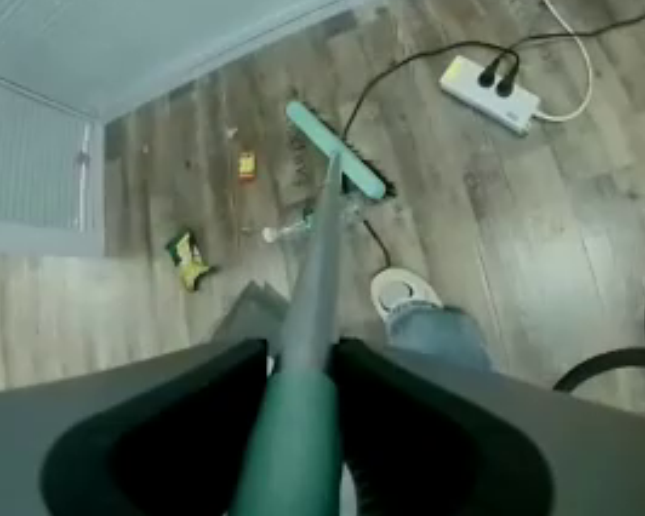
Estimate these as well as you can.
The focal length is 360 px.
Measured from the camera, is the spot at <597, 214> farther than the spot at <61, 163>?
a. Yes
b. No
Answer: b
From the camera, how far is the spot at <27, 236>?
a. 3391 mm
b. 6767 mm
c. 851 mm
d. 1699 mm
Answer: c
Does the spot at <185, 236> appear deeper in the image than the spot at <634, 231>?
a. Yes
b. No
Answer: a
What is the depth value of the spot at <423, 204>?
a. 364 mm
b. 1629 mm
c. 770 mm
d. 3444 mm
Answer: c
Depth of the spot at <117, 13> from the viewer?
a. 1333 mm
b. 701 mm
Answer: b
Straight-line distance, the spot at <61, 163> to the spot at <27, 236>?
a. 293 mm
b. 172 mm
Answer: a
